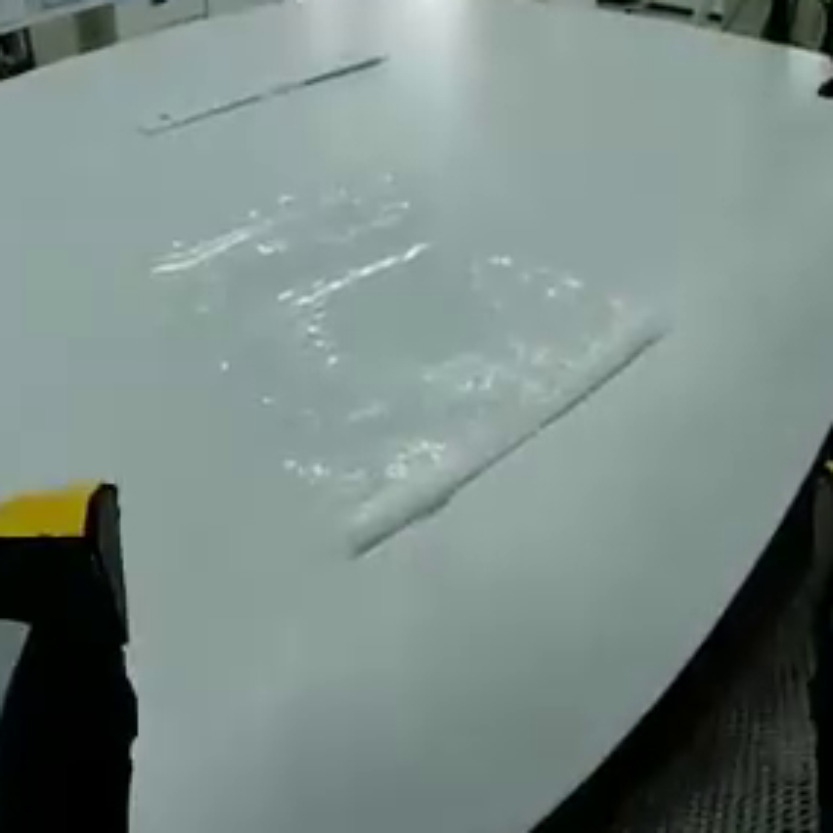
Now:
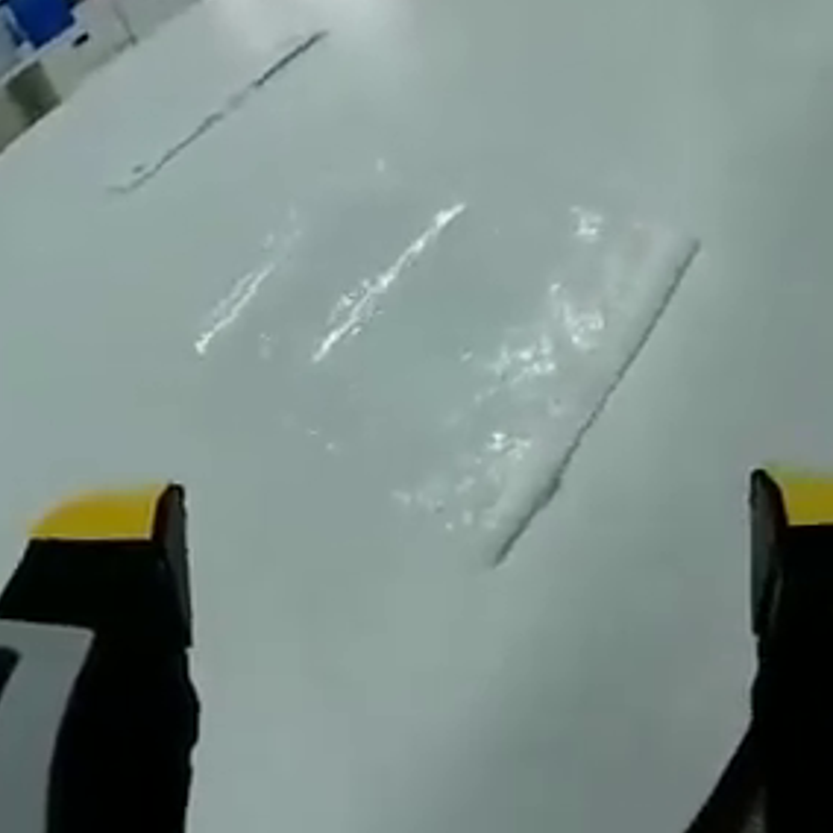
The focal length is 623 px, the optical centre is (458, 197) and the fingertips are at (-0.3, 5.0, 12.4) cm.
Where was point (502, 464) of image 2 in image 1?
[401, 467]
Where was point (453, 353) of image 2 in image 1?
[396, 357]
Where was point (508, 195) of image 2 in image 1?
[501, 241]
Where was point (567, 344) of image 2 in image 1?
[508, 381]
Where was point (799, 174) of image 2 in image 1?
[784, 301]
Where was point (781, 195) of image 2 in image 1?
[761, 314]
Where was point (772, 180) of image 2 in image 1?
[757, 299]
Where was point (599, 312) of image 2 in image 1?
[549, 363]
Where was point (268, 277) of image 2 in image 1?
[241, 242]
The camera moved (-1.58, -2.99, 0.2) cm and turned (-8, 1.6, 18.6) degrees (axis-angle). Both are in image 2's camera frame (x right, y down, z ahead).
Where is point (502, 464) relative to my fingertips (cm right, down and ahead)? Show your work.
Same point in image 1: (401, 467)
Lens distortion: significant, but it mostly cancels in the depth
Without the rotation = (401, 467) rotated by (8, -1.6, -18.6) degrees = (458, 377)
Disparity in y = 377 - 464 = -87 px
Pixels from centre = 377 - 197 = 180 px
Depth = (focal length · move down - pixels from centre · move ahead) / disparity = (623 · (-2.99) - 180 · 0.2) / (-87) = (-1862.77 - 36) / (-87) = -1898.77 / (-87) = 21.8 cm
Right of the camera ≈ 1.7 cm
Down from the camera ≈ 10.0 cm
From the fingertips = (right, down, depth) - fingertips = (1.7, 10.0, 21.8) - (-0.3, 5.0, 12.4) = (2.0, 5.0, 9.4) cm
Between the fingers? no
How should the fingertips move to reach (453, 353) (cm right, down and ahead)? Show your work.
Same point in image 1: (396, 357)
Lens distortion: small
Without the rotation = (396, 357) rotated by (8, -1.6, -18.6) degrees = (420, 282)
Disparity in y = 282 - 353 = -71 px
Pixels from centre = 282 - 197 = 85 px
Depth = (focal length · move down - pixels from centre · move ahead) / disparity = (623 · (-2.99) - 85 · 0.2) / (-71) = (-1862.77 - 17) / (-71) = -1879.77 / (-71) = 26.5 cm
Right of the camera ≈ -0.2 cm
Down from the camera ≈ 6.8 cm
From the fingertips = (right, down, depth) - fingertips = (-0.2, 6.8, 26.5) - (-0.3, 5.0, 12.4) = (0.1, 1.8, 14.1) cm
Between the fingers? no
